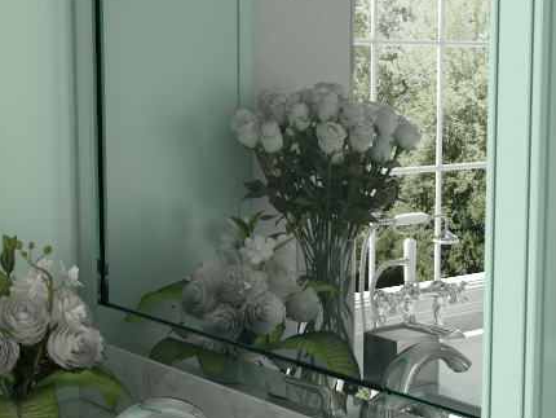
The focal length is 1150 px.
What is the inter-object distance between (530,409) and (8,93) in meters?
1.53

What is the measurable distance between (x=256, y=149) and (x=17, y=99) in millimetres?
599

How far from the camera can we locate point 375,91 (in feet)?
5.32

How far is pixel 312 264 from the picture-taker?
1760mm

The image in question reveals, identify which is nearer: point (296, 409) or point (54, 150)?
point (296, 409)

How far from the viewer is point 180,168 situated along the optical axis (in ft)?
6.64

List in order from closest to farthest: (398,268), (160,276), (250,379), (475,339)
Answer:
(475,339)
(398,268)
(250,379)
(160,276)

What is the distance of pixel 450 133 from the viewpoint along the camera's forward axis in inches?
59.7

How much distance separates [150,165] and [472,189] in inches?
30.7

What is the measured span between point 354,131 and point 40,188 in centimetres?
83

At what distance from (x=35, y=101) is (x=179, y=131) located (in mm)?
371

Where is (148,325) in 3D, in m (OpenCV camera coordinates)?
(-0.24, 0.22, 2.12)

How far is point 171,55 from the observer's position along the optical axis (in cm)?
202

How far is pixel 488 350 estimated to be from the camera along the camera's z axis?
0.92 metres

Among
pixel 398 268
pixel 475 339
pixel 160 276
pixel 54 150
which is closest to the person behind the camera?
pixel 475 339

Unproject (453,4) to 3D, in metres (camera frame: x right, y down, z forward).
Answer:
(0.23, -0.27, 1.50)

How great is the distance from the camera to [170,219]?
2.06 m

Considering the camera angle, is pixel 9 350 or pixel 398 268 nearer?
pixel 398 268

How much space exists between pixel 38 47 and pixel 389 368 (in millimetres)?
1010

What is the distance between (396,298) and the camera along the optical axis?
5.32 feet

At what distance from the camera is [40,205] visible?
2.25 m

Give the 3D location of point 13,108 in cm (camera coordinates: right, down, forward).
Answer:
(-51, -19, 220)
